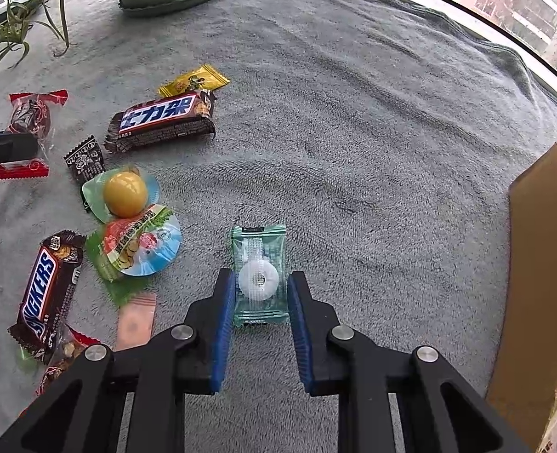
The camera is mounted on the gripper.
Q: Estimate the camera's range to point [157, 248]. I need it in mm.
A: approximately 128 mm
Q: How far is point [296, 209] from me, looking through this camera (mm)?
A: approximately 155 mm
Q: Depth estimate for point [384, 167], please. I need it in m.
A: approximately 0.165 m
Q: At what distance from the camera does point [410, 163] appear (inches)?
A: approximately 6.6 in
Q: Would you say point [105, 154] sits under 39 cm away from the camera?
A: yes
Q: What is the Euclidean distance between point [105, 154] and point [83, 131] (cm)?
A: approximately 4.1 cm
